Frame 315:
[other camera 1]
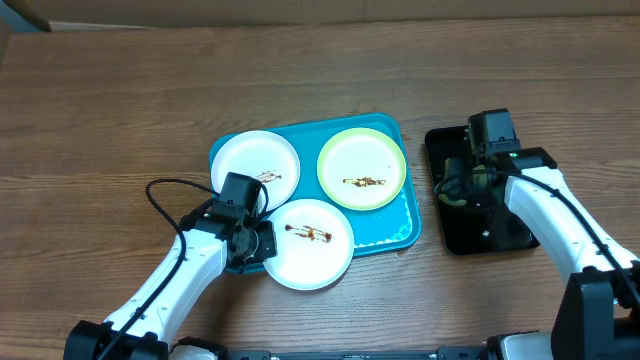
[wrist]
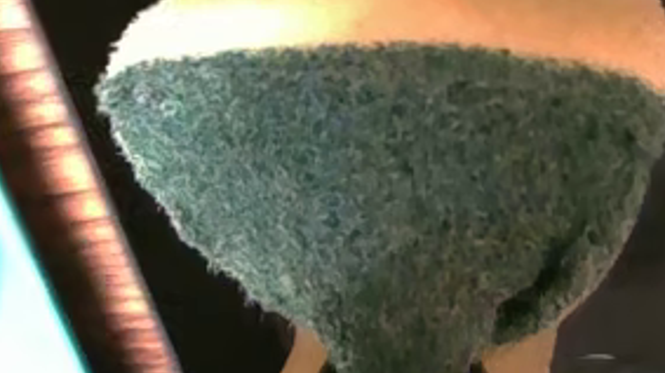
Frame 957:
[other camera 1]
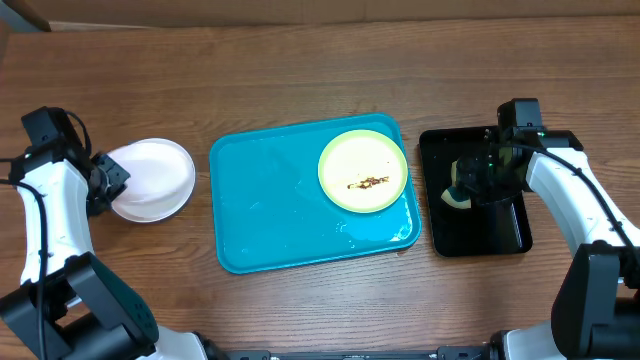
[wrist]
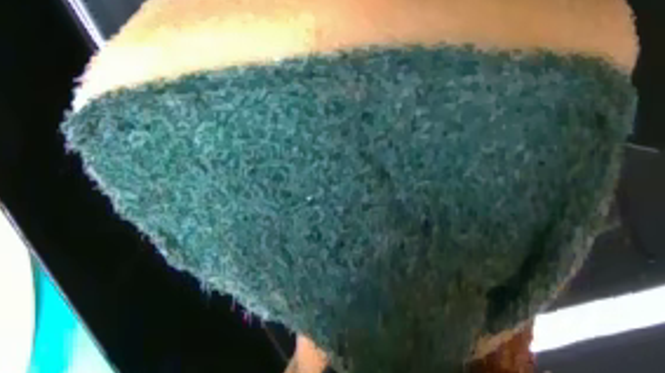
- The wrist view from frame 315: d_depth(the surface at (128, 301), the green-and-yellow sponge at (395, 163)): 99 millimetres
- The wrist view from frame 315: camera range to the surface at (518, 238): 77 millimetres
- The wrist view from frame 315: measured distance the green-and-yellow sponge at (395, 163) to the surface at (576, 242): 22 millimetres
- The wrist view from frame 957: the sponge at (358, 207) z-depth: 78 millimetres
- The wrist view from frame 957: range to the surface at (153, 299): 172 millimetres
